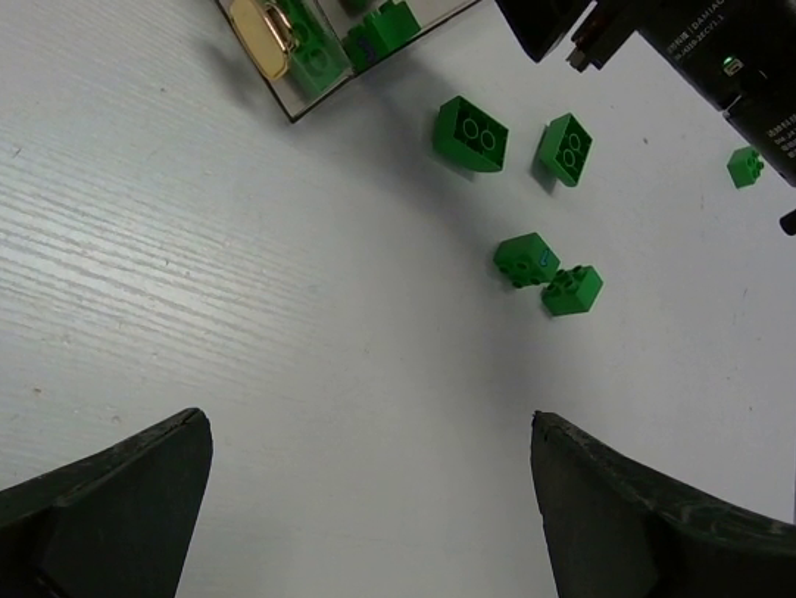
- Is less or more of the green brick @ x=526, y=258 found on the photo's left half than on its right half?
= less
- Which side of the frame, right or left, holds the green brick @ x=526, y=258?
= right
